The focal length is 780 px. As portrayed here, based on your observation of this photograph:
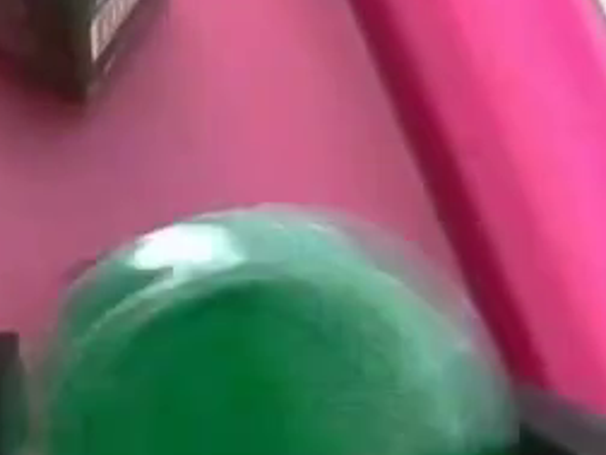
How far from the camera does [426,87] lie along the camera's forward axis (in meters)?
0.183

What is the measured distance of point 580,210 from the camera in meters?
0.160

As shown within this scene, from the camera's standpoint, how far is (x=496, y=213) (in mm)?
176

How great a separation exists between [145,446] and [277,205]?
12.0 cm

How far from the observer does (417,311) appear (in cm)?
7.8

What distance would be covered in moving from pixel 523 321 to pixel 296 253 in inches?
4.56

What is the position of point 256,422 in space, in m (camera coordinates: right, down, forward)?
(-0.004, 0.017, 0.069)

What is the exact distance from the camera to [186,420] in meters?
0.069

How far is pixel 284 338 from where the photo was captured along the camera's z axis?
0.071 meters

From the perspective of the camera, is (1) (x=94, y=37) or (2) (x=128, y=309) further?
(1) (x=94, y=37)

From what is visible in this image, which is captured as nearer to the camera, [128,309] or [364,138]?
[128,309]

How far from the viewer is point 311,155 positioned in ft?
0.623

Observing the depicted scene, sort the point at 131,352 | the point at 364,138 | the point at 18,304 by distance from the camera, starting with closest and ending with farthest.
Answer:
the point at 131,352, the point at 18,304, the point at 364,138

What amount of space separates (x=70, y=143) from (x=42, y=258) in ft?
0.092

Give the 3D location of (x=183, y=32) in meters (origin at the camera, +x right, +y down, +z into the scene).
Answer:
(-0.029, -0.047, 0.187)

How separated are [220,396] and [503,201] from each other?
117 millimetres

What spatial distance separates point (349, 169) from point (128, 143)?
0.173 ft

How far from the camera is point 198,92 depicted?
0.609 ft

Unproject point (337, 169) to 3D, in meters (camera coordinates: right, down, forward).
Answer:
(0.007, -0.014, 0.191)

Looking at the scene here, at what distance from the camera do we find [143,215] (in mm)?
177

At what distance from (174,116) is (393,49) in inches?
2.09

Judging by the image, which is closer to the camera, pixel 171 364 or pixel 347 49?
pixel 171 364

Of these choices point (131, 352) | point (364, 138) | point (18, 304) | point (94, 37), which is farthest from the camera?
point (364, 138)
